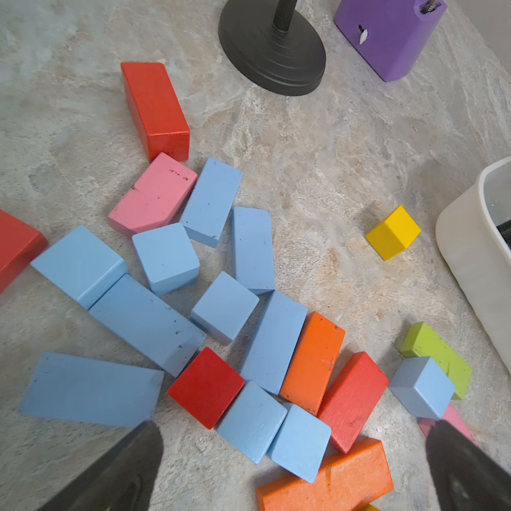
If a robot used the blue cube at <224, 307>'s position as its estimate of where the blue block at <130, 311> is, which way would that estimate be off in the image, left or right?
=> Right.
Scanning the photo from left to right, which object comes up first: the blue block at <130, 311> or the blue cube at <224, 307>?
=> The blue block.
